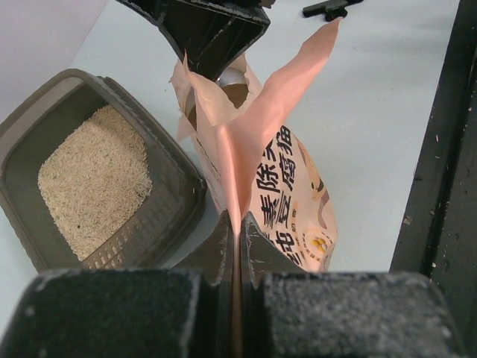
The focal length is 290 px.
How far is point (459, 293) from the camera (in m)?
0.320
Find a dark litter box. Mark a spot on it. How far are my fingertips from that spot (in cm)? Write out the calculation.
Where the fingertips would meet: at (237, 216), depth ≈ 14.9 cm
Dark litter box: at (39, 126), depth ≈ 50.1 cm
Ahead = object depth − fingertip depth = 50.1 − 14.9 = 35.2 cm
Right of the fingertips ≈ -34.9 cm
Down from the fingertips ≈ -11.3 cm
Total distance = √(ahead² + right² + down²) = √(35.2² + (-34.9)² + (-11.3)²) = 50.8 cm
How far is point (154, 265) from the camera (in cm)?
36.3
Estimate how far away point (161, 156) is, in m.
0.388
